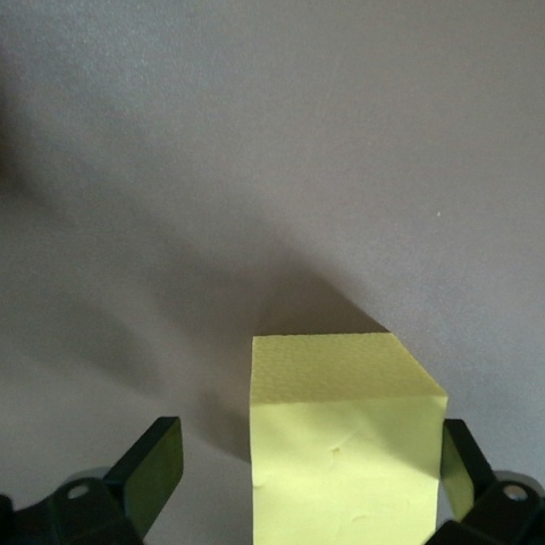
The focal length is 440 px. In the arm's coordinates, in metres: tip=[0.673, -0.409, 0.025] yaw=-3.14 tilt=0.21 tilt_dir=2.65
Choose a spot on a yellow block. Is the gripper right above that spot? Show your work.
Yellow block: at (346, 454)
Going straight down, the gripper lands at: (310, 443)
Gap right in the picture ≈ 0.007 m
Gap up in the picture ≈ 0.014 m (measured parallel to the ground, though from here the point appears below the landing spot)
Picture right, in the arm's axes = (cos(yaw), sin(yaw)) = (cos(-3.14), sin(-3.14)) = (-1.000, -0.002)
Picture up, in the arm's axes = (-sin(yaw), cos(yaw)) = (0.002, -1.000)
Move = gap right × picture right + gap up × picture up = 0.007 × (-1.000, -0.002) + 0.014 × (0.002, -1.000) = (-0.007, -0.014) m
New position = tip + move = (0.673, -0.409) + (-0.007, -0.014) = (0.666, -0.423) m
Length of the move = √((-0.007)² + (-0.014)²) = 0.016 m
Lined up (within 0.02 m)? 0.016 < 0.02, so yes
